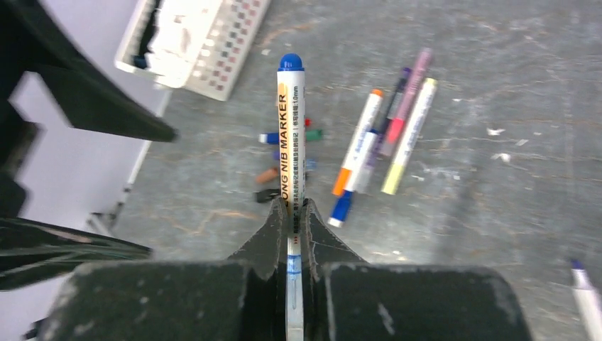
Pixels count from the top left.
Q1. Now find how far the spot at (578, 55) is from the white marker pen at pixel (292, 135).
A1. About 282 mm, straight-line.

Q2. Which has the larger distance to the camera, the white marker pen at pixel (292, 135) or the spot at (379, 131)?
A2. The spot at (379, 131), I'd say.

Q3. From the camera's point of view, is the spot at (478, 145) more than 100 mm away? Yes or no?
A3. Yes.

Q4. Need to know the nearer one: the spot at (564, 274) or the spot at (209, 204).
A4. The spot at (564, 274) is closer to the camera.

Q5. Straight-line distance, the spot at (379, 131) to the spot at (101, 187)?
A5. About 545 mm apart.

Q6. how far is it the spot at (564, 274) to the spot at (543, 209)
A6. That's roughly 49 mm.

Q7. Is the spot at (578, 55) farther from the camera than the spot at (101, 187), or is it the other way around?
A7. My answer is the spot at (101, 187).

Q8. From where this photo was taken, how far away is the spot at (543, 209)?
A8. The depth is 245 mm.

